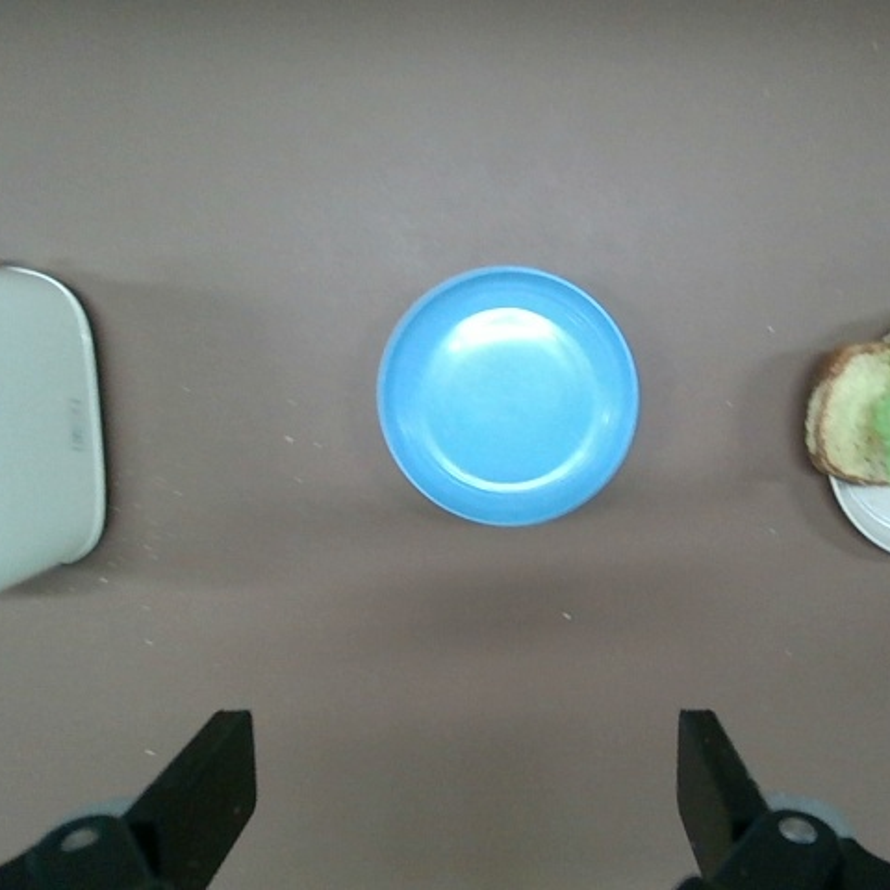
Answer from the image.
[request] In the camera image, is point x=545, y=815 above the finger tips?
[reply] No.
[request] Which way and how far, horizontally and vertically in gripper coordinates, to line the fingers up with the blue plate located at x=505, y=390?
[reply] You'd move 0.2 cm right and 7.6 cm up.
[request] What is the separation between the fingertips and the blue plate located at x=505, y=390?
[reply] Something like 42.0 cm.
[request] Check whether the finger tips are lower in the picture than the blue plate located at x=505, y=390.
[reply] Yes.
